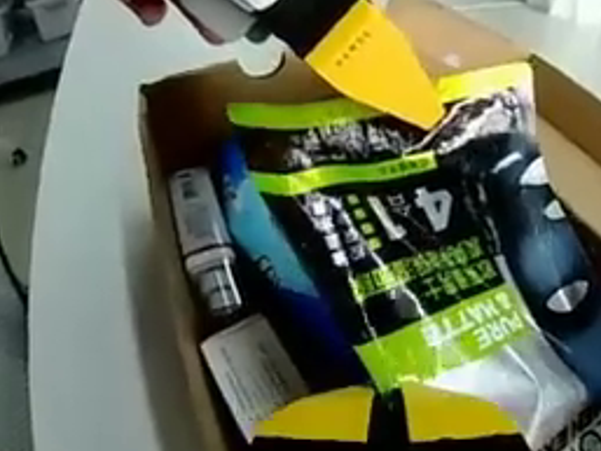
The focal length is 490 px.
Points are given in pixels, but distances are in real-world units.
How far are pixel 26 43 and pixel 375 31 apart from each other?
8.748 ft

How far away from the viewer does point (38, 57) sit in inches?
82.20

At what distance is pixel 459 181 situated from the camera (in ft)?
0.507

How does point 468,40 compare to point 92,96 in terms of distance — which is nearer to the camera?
point 468,40

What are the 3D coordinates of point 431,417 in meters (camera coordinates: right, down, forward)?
(0.026, 0.040, 0.095)

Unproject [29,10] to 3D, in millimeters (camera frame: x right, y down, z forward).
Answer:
(-1503, -1067, 2172)

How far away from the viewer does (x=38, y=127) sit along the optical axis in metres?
1.879

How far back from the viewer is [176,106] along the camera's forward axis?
0.284 meters

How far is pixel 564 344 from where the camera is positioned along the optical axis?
14.1 centimetres

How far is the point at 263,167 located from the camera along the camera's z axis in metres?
0.144

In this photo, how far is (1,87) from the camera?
2.054m

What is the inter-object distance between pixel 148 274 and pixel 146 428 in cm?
10.0

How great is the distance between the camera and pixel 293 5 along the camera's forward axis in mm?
134

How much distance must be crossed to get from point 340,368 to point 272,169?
76mm

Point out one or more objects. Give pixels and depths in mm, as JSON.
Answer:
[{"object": "small bottle", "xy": [195, 230], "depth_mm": 268}]

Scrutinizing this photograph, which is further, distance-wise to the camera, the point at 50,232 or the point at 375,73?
the point at 50,232

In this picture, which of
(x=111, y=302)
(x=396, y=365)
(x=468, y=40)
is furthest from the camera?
(x=468, y=40)

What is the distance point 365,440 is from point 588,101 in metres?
0.327
